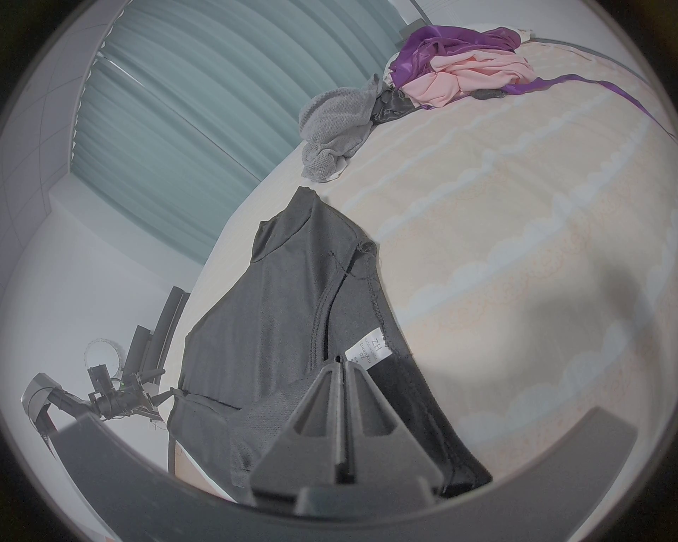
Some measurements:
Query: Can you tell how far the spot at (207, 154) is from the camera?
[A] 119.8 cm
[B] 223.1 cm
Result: [A]
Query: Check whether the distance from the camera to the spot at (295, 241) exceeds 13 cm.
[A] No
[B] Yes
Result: [B]
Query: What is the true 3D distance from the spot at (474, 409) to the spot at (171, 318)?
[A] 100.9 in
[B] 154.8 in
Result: [A]
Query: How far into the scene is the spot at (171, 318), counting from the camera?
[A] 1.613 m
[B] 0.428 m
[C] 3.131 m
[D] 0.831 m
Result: [A]
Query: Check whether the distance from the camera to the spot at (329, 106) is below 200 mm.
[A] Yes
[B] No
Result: [B]
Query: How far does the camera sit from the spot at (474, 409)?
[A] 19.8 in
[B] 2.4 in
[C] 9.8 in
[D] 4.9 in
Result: [B]
